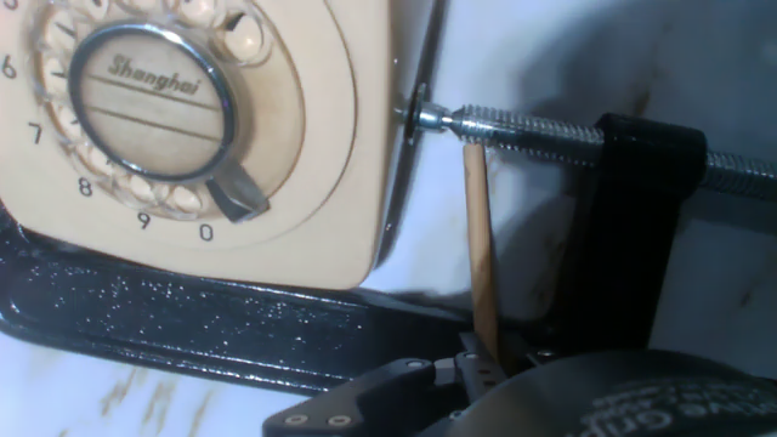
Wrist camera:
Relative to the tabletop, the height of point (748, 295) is 0 cm.
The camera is 24 cm above the tabletop.
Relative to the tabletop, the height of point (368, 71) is 8 cm.
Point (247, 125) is 8 cm above the tabletop.
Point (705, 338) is 0 cm above the tabletop.
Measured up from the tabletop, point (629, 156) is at 3 cm.
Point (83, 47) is 9 cm above the tabletop.
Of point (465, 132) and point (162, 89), point (162, 89) is higher.
